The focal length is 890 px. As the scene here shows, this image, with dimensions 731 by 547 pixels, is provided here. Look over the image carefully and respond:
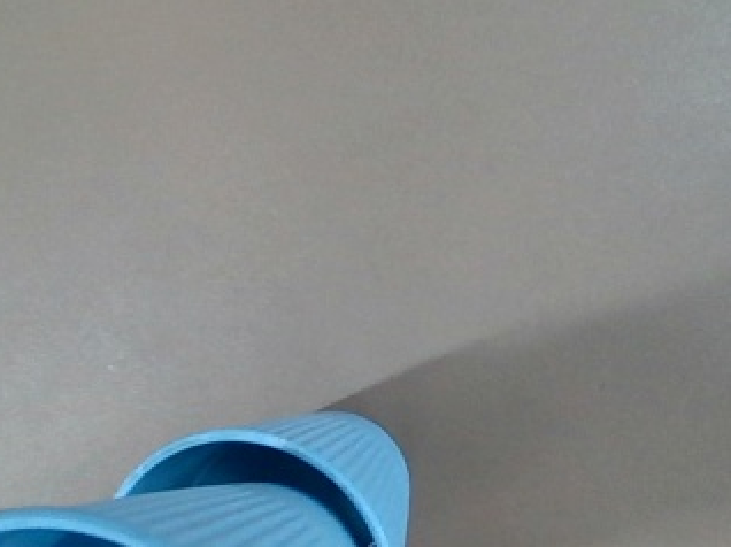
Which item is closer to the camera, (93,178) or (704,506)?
(704,506)

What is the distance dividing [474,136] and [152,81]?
0.399 feet

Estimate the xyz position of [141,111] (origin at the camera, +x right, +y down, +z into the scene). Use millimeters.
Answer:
(-84, -60, 341)

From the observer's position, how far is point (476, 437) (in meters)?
0.316

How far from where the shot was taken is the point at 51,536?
0.176 meters

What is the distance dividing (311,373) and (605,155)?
0.129 metres

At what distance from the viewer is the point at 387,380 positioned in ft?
1.058

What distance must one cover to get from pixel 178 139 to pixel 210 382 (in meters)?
0.092

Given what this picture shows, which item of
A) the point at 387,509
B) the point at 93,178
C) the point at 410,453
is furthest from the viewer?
the point at 93,178

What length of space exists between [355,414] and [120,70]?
155mm

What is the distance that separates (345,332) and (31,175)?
0.453 feet

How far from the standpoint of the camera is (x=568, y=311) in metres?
0.309

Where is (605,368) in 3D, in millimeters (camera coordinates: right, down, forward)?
(84, 33, 307)

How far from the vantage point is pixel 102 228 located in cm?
34.5

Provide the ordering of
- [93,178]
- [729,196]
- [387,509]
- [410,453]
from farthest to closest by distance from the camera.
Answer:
[93,178]
[410,453]
[729,196]
[387,509]

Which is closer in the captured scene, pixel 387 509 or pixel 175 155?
pixel 387 509

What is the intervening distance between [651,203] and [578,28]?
0.209 feet

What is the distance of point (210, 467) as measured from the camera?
283 millimetres

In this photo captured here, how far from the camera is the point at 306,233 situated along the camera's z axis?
328mm

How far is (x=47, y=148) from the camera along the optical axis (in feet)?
1.145

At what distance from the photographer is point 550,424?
0.311 metres

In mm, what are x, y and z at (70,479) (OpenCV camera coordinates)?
(-118, 82, 350)

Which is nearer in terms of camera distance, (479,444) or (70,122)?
(479,444)
